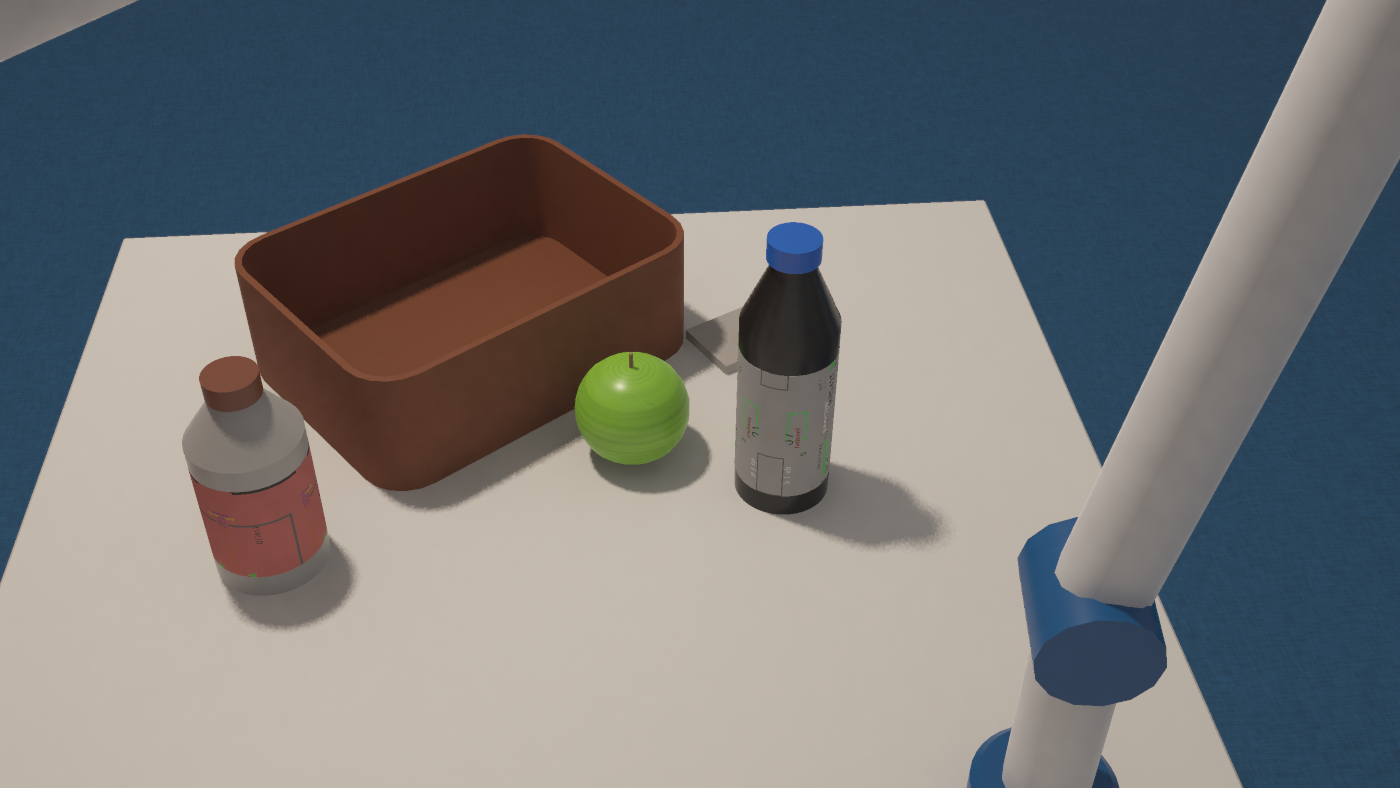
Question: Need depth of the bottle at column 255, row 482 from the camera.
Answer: About 78.2 cm from the camera.

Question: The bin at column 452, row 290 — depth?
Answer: Somewhere near 105.1 cm.

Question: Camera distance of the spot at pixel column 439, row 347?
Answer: The spot at pixel column 439, row 347 sits about 100.2 cm away.

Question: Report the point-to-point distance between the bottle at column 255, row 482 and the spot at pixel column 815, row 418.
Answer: Approximately 30.5 cm.

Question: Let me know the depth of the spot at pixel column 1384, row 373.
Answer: Roughly 223.6 cm from the viewpoint.

